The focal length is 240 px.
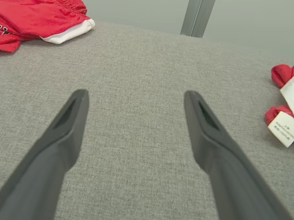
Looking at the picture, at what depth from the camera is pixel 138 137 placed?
0.224 m

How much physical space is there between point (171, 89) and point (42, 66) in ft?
0.521

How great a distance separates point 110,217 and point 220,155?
0.125 m

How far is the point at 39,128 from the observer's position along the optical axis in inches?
8.33

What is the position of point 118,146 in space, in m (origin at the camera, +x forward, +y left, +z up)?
(0.213, 0.025, -0.032)

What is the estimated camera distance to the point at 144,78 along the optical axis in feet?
0.955

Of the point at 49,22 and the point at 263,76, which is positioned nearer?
the point at 49,22

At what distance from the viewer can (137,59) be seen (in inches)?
12.72

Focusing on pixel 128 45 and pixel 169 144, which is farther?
pixel 128 45

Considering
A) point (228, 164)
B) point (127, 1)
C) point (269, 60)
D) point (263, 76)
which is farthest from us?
point (127, 1)

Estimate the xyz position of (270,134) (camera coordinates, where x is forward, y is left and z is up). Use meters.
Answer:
(0.256, -0.126, -0.024)

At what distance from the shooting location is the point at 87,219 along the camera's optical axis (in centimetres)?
16.9

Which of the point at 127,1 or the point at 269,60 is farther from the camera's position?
the point at 127,1

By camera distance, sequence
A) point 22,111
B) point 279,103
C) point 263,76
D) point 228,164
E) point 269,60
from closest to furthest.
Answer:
point 228,164 < point 22,111 < point 279,103 < point 263,76 < point 269,60

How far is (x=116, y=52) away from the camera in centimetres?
33.0

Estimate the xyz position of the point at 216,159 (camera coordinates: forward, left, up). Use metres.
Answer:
(0.077, -0.021, -0.015)

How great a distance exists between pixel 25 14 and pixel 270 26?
2.236 feet

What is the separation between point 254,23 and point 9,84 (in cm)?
70.0

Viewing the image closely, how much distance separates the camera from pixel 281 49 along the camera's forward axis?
0.759 m

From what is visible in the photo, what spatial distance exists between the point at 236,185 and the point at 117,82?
8.79 inches

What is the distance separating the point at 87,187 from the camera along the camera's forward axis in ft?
0.604

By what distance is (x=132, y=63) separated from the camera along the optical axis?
31.1 centimetres

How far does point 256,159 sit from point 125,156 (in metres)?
0.121
